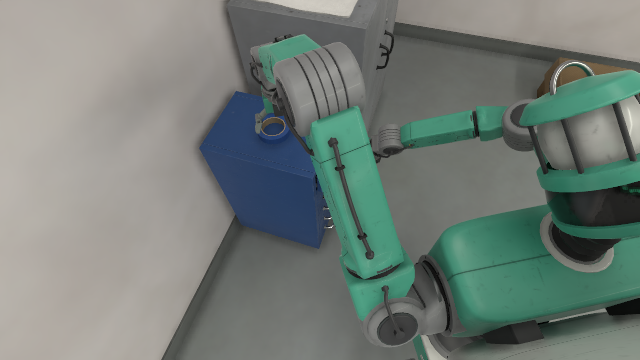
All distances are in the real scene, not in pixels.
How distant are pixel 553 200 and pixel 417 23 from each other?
2161mm

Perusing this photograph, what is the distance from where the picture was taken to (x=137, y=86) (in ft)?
2.651

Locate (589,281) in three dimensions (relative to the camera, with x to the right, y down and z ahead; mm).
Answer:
(382, 144, 472)

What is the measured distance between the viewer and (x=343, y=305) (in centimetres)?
141.8

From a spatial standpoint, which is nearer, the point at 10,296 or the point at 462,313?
the point at 462,313

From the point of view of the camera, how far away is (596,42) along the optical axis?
2.011m

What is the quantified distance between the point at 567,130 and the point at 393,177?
136.6cm

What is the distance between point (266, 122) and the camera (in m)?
1.133

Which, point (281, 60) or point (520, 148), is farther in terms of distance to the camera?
point (520, 148)

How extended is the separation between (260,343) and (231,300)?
220mm

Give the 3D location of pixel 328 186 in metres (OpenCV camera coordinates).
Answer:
(0.011, 0.009, 0.444)

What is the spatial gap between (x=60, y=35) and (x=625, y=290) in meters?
1.002

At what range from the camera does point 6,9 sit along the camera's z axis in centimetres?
52.0

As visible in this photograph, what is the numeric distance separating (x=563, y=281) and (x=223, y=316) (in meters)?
1.277

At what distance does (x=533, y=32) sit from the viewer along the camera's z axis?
207.9 cm

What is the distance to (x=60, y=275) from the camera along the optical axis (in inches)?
29.04

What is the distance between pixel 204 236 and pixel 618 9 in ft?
8.082

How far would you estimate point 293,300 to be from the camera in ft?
4.708

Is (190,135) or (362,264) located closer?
(362,264)

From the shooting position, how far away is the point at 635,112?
37.4 centimetres

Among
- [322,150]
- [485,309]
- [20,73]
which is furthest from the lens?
[20,73]

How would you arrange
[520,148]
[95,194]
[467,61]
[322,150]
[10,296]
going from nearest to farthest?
[322,150] < [10,296] < [95,194] < [520,148] < [467,61]

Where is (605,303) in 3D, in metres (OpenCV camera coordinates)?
(0.410, 0.177, 0.479)
